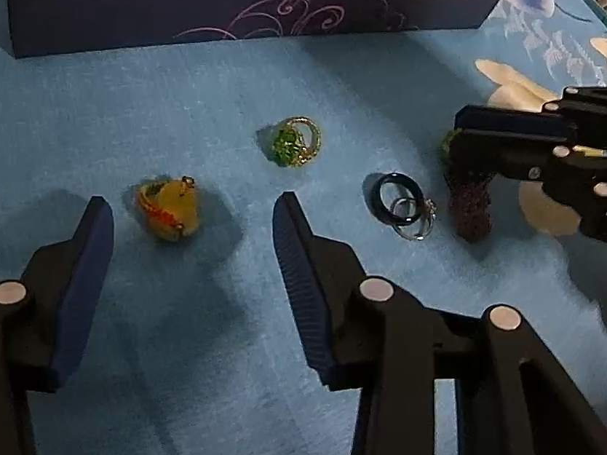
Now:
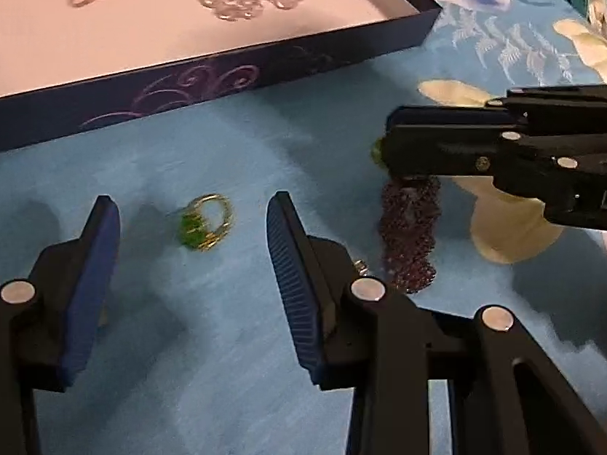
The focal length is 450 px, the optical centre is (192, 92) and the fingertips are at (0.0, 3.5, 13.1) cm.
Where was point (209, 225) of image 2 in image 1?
[303, 141]
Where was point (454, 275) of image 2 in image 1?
[505, 235]
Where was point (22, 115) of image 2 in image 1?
[118, 15]
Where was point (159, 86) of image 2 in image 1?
[258, 8]
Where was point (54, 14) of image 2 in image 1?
out of view
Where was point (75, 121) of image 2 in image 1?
[170, 31]
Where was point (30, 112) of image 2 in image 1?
[126, 14]
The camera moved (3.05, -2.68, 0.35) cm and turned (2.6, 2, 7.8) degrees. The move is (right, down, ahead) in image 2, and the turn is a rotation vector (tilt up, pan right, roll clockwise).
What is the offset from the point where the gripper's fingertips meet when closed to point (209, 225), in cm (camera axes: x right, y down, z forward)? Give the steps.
Same point in image 1: (303, 141)
Lens distortion: small
With the camera's turn undone = (303, 141) rotated by (-2.6, -2, -7.8) degrees = (294, 147)
Parallax in x = 294 − 209 = 85 px
Pixels from centre = 294 − 192 = 102 px
Depth = (focal length × move right − pixels from centre × move ahead) / parallax = (450 × 3.05 − 102 × 0.35) / 85 = (1372.5 − 35.7) / 85 = 1336.8 / 85 = 15.7 cm
Right of the camera ≈ 0.6 cm
Down from the camera ≈ 4.8 cm
Offset = (right, down, depth) − fingertips = (0.6, 4.8, 15.7) − (0.0, 3.5, 13.1) = (0.6, 1.3, 2.6) cm
Would the fingertips close on that exact spot? no
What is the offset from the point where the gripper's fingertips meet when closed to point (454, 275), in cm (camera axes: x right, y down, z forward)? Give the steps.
Same point in image 1: (505, 235)
Lens distortion: too large to triangulate
Estimated depth ≈ 15.7 cm
Right of the camera ≈ 11.2 cm
Down from the camera ≈ 7.9 cm
Offset = (right, down, depth) − fingertips = (11.2, 7.9, 15.7) − (0.0, 3.5, 13.1) = (11.2, 4.4, 2.6) cm
Would the fingertips close on that exact spot? no
